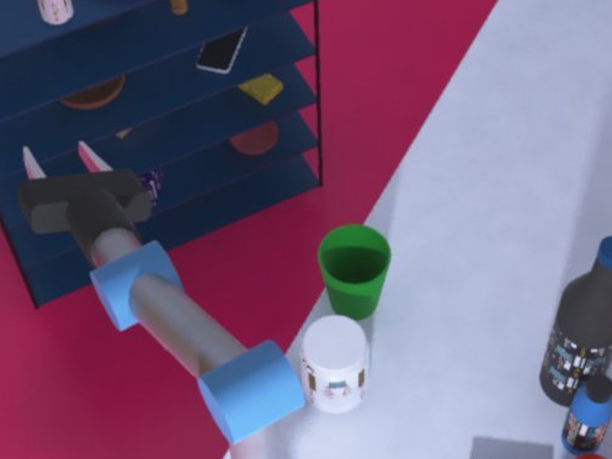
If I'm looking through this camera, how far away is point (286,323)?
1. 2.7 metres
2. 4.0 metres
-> 1. 2.7 metres
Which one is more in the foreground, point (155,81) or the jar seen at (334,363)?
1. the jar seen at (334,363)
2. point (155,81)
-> 1. the jar seen at (334,363)
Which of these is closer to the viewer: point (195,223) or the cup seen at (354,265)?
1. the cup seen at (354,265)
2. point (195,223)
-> 1. the cup seen at (354,265)
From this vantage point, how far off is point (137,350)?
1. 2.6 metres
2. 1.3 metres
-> 1. 2.6 metres
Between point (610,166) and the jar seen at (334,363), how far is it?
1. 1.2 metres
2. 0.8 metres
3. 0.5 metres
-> 3. 0.5 metres
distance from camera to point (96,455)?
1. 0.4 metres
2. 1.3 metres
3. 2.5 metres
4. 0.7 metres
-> 3. 2.5 metres
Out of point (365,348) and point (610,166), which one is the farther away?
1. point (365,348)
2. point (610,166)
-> 2. point (610,166)
